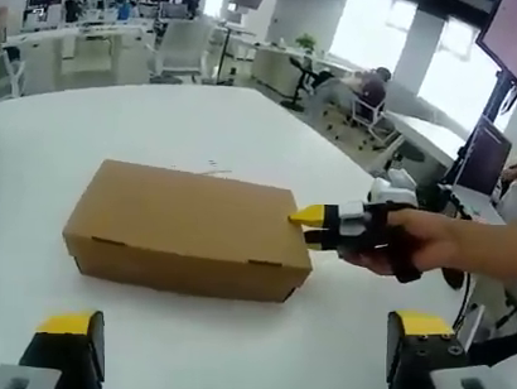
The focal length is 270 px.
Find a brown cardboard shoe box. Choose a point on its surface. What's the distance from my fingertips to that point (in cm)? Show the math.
Where the fingertips would meet: pixel (234, 303), depth ≈ 12.4 cm
Brown cardboard shoe box: pixel (188, 231), depth ≈ 30.9 cm
Forward = object depth − fingertip depth = 30.9 − 12.4 = 18.5 cm
Right of the fingertips ≈ -5.8 cm
Down from the fingertips ≈ -1.4 cm
Straight-line distance = √(forward² + right² + down²) = √(18.5² + (-5.8)² + (-1.4)²) = 19.4 cm
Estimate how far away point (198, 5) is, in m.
2.659
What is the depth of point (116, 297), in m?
0.306
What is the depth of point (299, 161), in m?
0.714
